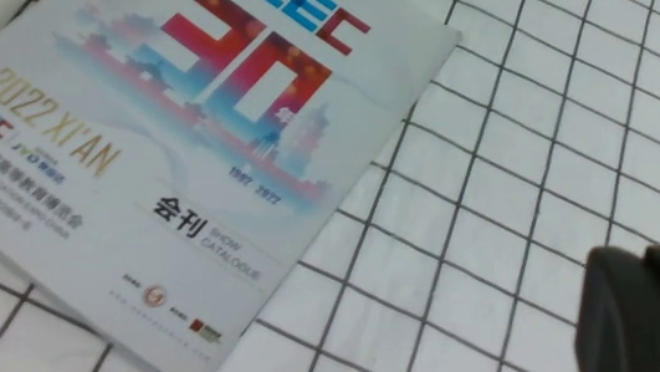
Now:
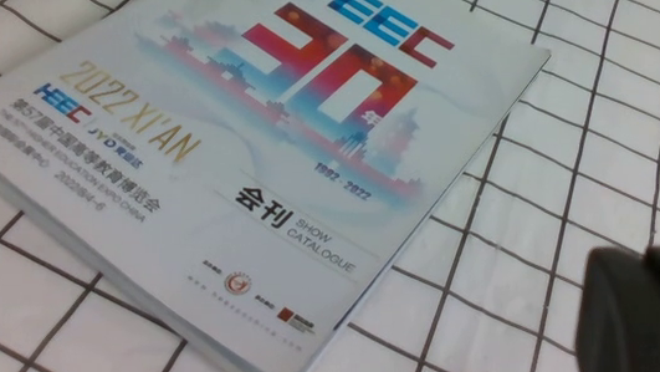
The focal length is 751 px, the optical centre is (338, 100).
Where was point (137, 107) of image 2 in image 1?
[57, 117]
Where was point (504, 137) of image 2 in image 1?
[411, 122]
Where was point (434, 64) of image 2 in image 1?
[349, 50]
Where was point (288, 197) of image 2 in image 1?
[204, 205]
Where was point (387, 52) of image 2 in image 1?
[304, 40]
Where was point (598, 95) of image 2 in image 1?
[505, 70]
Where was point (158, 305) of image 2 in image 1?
[83, 320]
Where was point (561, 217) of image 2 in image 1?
[455, 202]
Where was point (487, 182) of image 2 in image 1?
[392, 171]
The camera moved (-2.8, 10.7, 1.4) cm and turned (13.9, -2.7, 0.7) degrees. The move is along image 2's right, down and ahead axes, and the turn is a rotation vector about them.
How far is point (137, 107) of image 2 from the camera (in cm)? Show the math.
Same point in image 1: (57, 117)
Lens distortion: small
With the camera's turn undone = (57, 117) rotated by (-13.9, 2.7, -0.7) degrees = (89, 306)
Parallax in y = 306 - 107 = 199 px
Pixels from centre = 306 - 100 = 206 px
Depth = (focal length × move down - pixels from centre × move ahead) / parallax = (751 × 10.7 - 206 × 1.4) / 199 = (8035.7 - 288.4) / 199 = 7747.3 / 199 = 38.9 cm
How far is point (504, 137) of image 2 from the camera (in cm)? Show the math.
Same point in image 1: (411, 122)
Lens distortion: small
With the camera's turn undone = (411, 122) rotated by (-13.9, 2.7, -0.7) degrees = (452, 309)
Parallax in y = 309 - 137 = 172 px
Pixels from centre = 309 - 100 = 209 px
Depth = (focal length × move down - pixels from centre × move ahead) / parallax = (751 × 10.7 - 209 × 1.4) / 172 = (8035.7 - 292.6) / 172 = 7743.1 / 172 = 45.0 cm
